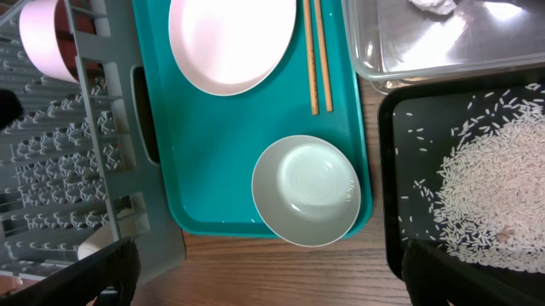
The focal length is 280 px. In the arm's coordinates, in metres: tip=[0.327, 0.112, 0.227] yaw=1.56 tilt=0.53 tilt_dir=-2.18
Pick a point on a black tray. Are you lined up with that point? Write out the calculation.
Black tray: pixel (436, 102)
Where the gripper would land: (361, 158)
Offset right in the picture ≈ 0.064 m
Offset up in the picture ≈ 0.058 m
Picture right, in the arm's axes = (cos(yaw), sin(yaw)) = (cos(1.56), sin(1.56)) = (0.011, 1.000)
Picture up, in the arm's axes = (-sin(yaw), cos(yaw)) = (-1.000, 0.011)
Move = offset right × picture right + offset up × picture up = 0.064 × (0.011, 1.000) + 0.058 × (-1.000, 0.011) = (-0.057, 0.065) m
Target = tip + move = (0.327, 0.112) + (-0.057, 0.065) = (0.270, 0.177) m
Distance to move = √((-0.057)² + 0.065²) = 0.086 m
Lined up (within 0.02 m)? 0.086 ≥ 0.02, so no
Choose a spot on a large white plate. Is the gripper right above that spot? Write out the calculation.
Large white plate: pixel (230, 35)
Where the gripper would land: (361, 158)
Offset right in the picture ≈ -0.171 m
Offset up in the picture ≈ 0.147 m
Picture right, in the arm's axes = (cos(yaw), sin(yaw)) = (cos(1.56), sin(1.56)) = (0.011, 1.000)
Picture up, in the arm's axes = (-sin(yaw), cos(yaw)) = (-1.000, 0.011)
Move = offset right × picture right + offset up × picture up = -0.171 × (0.011, 1.000) + 0.147 × (-1.000, 0.011) = (-0.149, -0.169) m
Target = tip + move = (0.327, 0.112) + (-0.149, -0.169) = (0.178, -0.057) m
Distance to move = √((-0.149)² + (-0.169)²) = 0.225 m
Lined up (within 0.02 m)? 0.225 ≥ 0.02, so no
